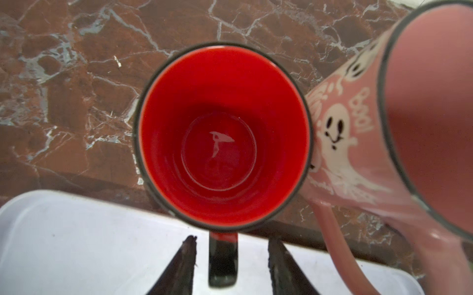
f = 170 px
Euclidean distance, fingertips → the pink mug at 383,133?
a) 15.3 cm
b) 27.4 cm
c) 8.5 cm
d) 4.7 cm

c

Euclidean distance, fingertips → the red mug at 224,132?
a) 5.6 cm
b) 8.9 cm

b

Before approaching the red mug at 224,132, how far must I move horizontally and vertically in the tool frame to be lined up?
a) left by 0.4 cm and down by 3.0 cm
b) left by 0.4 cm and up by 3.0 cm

b

